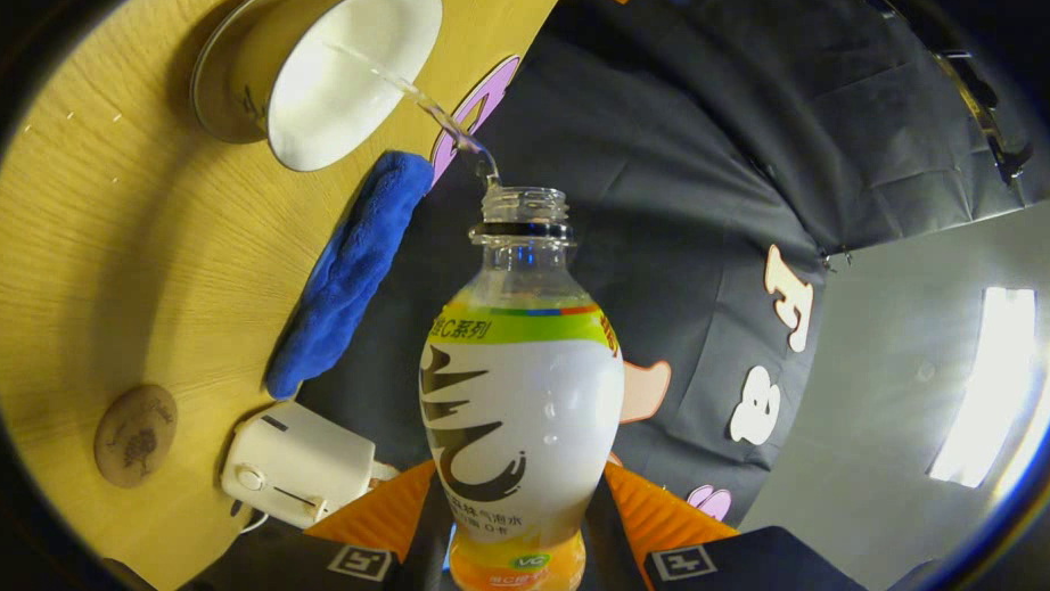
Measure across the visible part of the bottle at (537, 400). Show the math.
Actual size ≈ 5.4 cm
Edge pixels: (419, 395), (621, 404)
Size in the image = √((621 - 419)² + (404 - 395)²) = 202 px
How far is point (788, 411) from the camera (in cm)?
107.6
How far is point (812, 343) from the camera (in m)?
1.142
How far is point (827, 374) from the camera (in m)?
1.141
